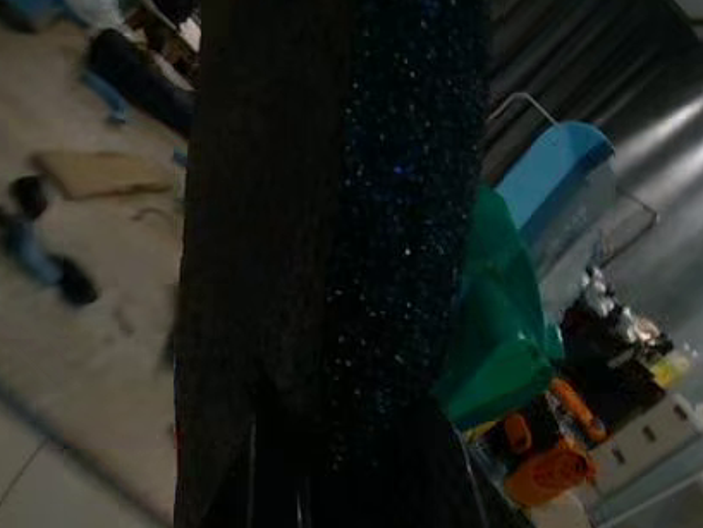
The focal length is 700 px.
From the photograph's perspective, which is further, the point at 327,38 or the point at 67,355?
the point at 67,355

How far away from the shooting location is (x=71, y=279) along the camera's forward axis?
376mm

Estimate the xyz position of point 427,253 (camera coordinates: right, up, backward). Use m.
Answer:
(0.008, 0.001, -0.076)

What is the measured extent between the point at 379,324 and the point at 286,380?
0.02 metres

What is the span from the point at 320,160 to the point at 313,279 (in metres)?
0.01

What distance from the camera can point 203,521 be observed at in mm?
73

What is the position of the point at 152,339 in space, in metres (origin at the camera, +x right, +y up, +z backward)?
(-0.116, -0.044, -0.394)

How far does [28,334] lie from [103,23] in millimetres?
579

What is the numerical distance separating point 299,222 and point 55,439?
0.815 ft

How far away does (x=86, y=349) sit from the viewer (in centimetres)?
34.3

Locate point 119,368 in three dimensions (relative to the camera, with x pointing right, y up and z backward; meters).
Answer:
(-0.121, -0.054, -0.351)

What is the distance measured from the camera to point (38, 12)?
672 millimetres

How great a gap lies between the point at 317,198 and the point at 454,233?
0.050 ft

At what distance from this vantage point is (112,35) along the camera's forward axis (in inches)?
26.60

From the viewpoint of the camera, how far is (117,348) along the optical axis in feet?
1.20

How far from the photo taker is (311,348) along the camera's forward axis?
77 millimetres

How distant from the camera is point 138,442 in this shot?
1.053ft

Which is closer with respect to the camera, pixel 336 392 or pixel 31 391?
pixel 336 392

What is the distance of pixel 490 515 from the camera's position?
0.07 m
